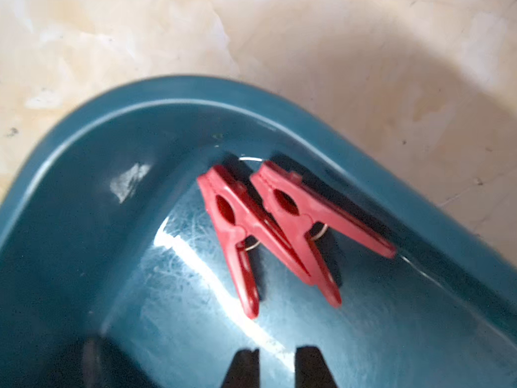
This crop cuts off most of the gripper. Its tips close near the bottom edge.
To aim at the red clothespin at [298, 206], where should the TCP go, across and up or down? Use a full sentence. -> In the wrist camera view, aligning the jaws with the red clothespin at [298, 206] takes a move of 0.9 centimetres to the right and 2.8 centimetres up.
